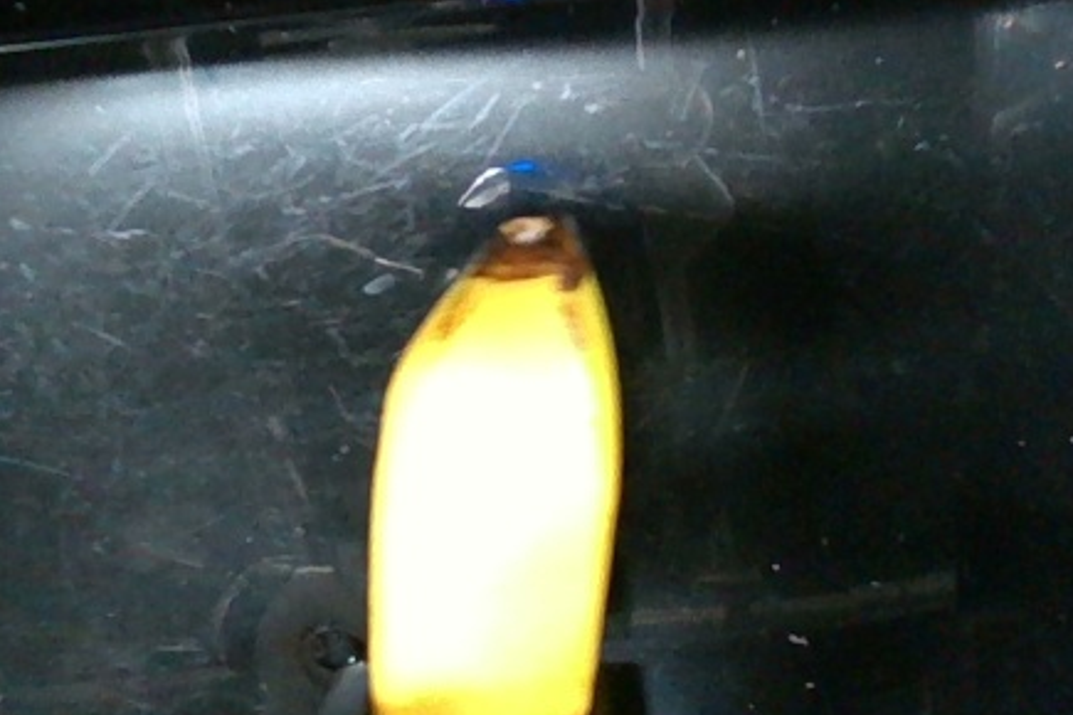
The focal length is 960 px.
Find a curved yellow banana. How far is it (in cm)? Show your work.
Location: (499, 464)
Endpoints: (370, 571), (604, 586)
Size in the image = √((604 - 370)² + (586 - 571)²) = 234 px
True size ≈ 3.3 cm
Distance = focal length × true size / size in the image = 960 × 3.3 / 234 = 13.5 cm
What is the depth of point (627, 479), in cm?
16.7
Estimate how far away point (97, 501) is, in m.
0.167
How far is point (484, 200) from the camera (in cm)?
15.4
